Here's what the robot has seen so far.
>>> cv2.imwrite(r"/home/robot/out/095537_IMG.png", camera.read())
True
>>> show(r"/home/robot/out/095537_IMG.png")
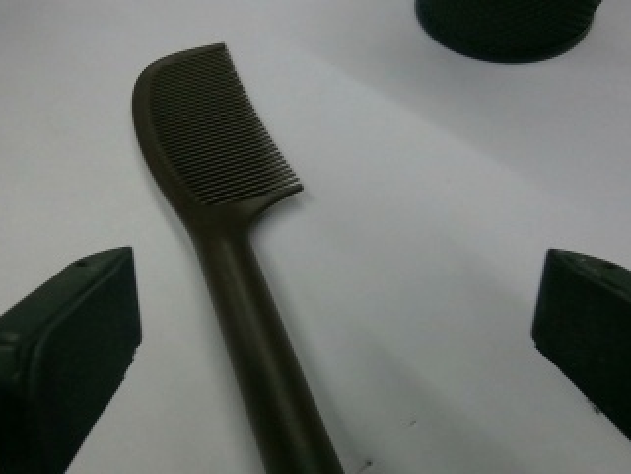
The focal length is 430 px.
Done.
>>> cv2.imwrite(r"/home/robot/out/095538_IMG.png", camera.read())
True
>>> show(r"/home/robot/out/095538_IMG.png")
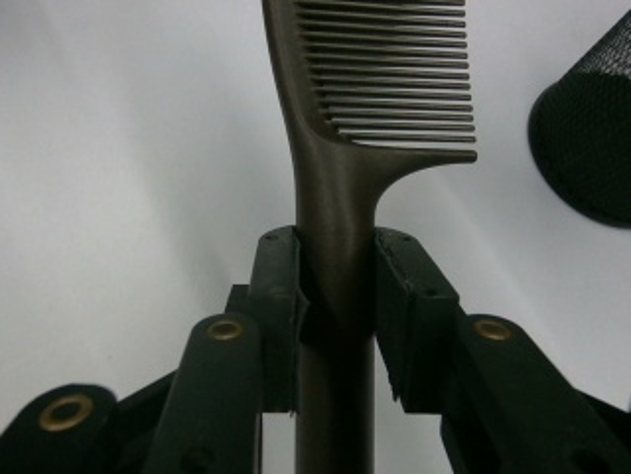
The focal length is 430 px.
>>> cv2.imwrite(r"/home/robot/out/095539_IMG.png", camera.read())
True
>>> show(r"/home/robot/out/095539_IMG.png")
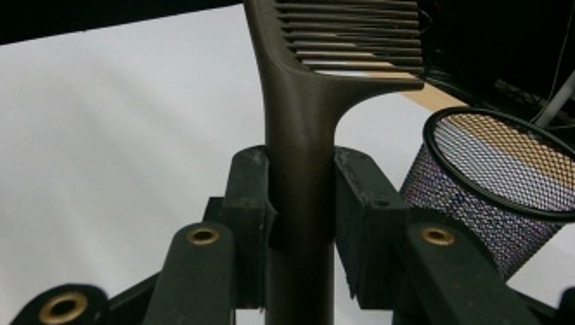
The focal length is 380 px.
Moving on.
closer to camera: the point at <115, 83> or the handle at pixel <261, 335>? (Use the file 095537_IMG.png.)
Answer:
That would be the handle at pixel <261, 335>.
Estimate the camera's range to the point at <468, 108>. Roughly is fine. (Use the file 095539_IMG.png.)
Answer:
The point at <468, 108> sits about 24 cm away.
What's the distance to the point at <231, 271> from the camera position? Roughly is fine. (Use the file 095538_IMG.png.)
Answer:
It's 17 cm away.
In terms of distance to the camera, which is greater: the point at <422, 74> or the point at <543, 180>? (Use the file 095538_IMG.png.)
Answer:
The point at <543, 180>, it's more distant.
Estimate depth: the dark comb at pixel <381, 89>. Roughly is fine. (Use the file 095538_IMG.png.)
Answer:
It's 9 cm away.
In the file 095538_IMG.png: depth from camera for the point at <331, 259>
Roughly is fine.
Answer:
9 cm from the camera.
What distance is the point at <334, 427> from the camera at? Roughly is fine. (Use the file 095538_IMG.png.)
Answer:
9 cm or so.
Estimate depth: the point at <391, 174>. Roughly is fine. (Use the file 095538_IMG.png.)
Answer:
Around 9 cm.
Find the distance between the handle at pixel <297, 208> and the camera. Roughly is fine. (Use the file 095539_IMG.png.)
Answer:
About 9 cm from the camera.
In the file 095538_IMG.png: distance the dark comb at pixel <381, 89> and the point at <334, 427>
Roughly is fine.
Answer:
It's about 7 cm.
